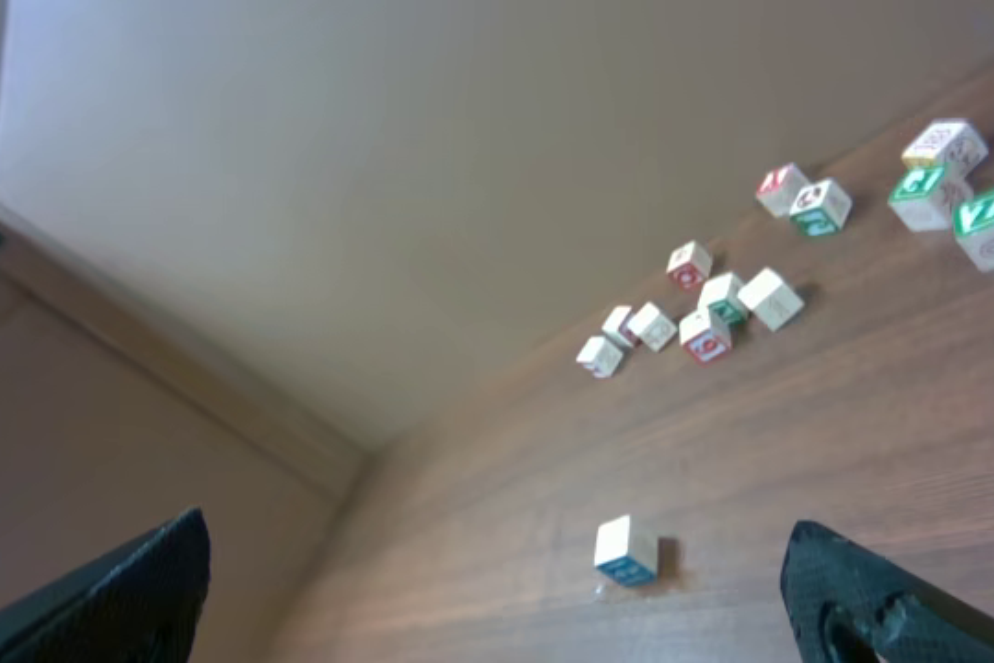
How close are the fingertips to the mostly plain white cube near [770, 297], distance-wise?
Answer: Roughly 15.9 inches.
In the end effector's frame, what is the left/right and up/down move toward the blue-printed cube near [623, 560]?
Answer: 3.1 inches to the right and 8.8 inches down, roughly.
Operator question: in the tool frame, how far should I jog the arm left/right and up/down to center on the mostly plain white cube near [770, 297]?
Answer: The in-plane displacement from the gripper axis to the mostly plain white cube near [770, 297] amounts to 7.9 inches to the right and 3.5 inches down.
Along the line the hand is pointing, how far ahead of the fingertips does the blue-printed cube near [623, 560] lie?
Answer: 8.5 inches forward.
